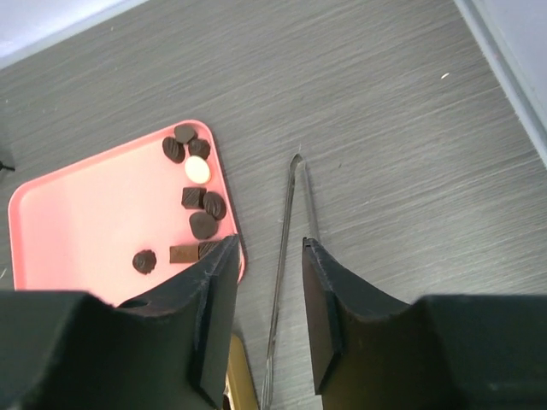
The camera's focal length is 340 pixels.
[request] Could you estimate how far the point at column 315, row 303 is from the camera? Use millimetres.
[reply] 92 millimetres
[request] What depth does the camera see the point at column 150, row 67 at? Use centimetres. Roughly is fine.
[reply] 47 centimetres
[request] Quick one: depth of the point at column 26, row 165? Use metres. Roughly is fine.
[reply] 0.48 metres
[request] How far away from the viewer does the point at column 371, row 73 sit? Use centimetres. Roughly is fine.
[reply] 40 centimetres
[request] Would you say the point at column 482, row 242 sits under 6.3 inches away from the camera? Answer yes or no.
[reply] no
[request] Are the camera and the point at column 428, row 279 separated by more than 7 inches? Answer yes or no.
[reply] yes
